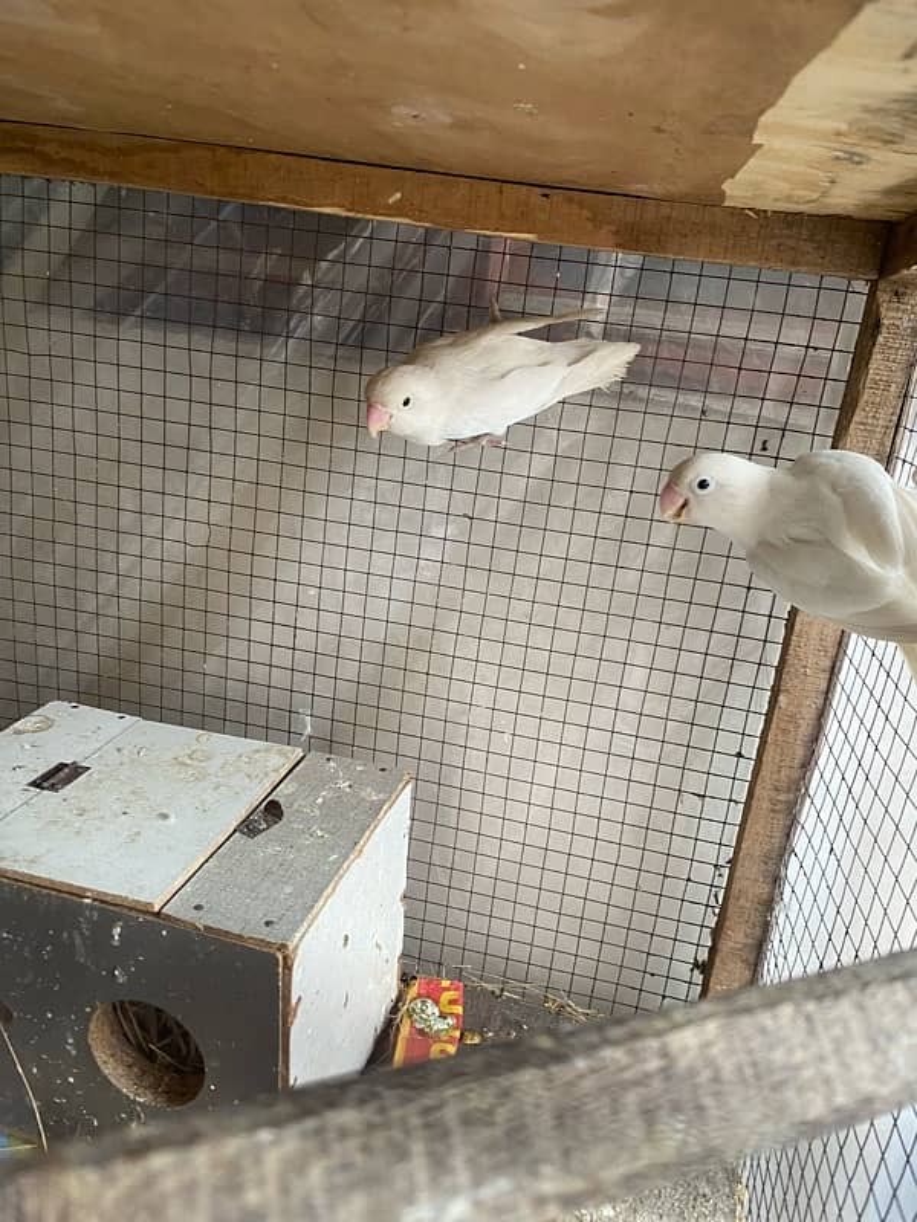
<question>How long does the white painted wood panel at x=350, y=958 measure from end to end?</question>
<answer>approximately 17.0 centimetres</answer>
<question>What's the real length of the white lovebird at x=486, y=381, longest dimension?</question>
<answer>approximately 14.4 centimetres</answer>
